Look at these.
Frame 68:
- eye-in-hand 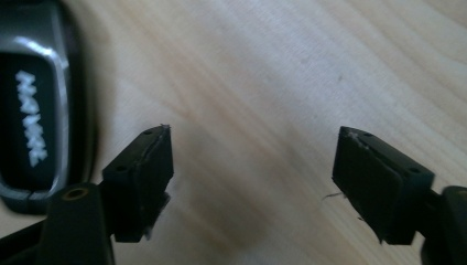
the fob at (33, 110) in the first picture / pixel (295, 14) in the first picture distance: 4.9 inches
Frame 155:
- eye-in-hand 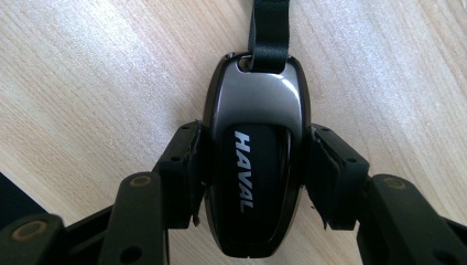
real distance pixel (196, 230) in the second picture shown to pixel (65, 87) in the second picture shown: 3.7 inches
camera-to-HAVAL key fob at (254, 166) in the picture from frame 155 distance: 3.3 inches
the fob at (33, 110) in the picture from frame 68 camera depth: 4.0 inches
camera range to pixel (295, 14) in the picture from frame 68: 4.5 inches
